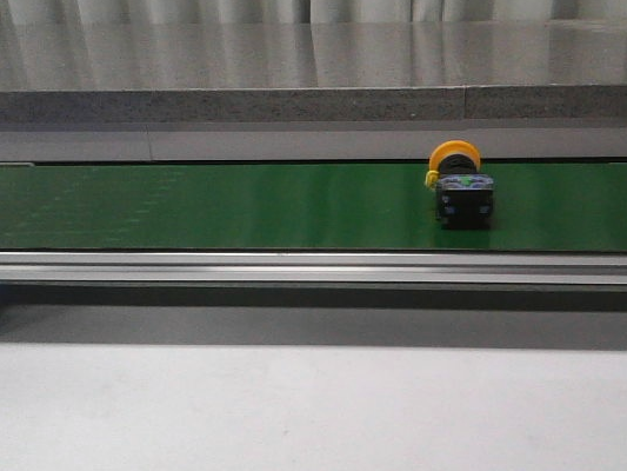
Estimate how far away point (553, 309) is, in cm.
41.3
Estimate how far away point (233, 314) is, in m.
0.413
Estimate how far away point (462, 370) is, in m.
0.356
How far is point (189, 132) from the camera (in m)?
0.690
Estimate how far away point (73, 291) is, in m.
0.443
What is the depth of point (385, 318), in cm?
40.8
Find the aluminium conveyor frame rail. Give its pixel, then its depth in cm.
(14, 266), 37.5 cm
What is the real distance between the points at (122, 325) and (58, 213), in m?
0.093
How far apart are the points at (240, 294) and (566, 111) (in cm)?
42.1
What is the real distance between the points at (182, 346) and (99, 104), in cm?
40.4
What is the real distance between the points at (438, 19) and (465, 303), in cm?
92.4
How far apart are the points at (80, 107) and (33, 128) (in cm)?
8.0
